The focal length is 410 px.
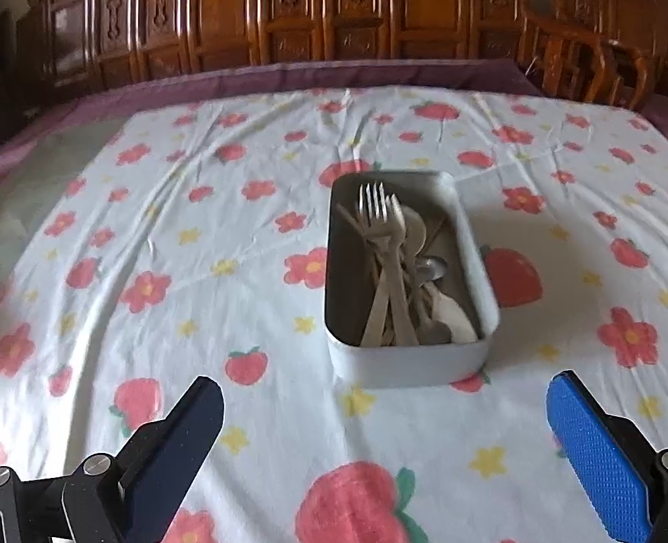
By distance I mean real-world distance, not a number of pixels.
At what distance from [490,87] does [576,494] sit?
3.500ft

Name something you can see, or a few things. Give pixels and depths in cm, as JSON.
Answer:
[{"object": "grey metal tray", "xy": [411, 357], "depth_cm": 25.6}, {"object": "table", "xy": [58, 277], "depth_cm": 40.4}]

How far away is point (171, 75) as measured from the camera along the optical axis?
1278 millimetres

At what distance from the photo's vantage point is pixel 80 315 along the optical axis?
1.181 feet

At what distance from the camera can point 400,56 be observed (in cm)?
120.4

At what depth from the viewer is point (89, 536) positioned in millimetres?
49

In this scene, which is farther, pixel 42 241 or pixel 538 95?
pixel 538 95

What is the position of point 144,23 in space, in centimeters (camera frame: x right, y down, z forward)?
(-73.3, -89.7, 117.5)

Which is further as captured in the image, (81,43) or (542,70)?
(81,43)

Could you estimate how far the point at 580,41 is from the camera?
738mm

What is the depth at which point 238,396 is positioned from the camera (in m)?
0.293

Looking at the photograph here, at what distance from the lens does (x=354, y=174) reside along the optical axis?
0.397 metres

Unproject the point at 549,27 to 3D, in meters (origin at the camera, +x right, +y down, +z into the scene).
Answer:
(0.599, -0.713, 0.890)

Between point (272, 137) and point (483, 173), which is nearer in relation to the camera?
point (483, 173)

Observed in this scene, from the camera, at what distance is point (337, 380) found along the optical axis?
11.74 inches

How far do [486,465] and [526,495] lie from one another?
3.6cm

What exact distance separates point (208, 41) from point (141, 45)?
0.283 meters

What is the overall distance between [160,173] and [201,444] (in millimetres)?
527
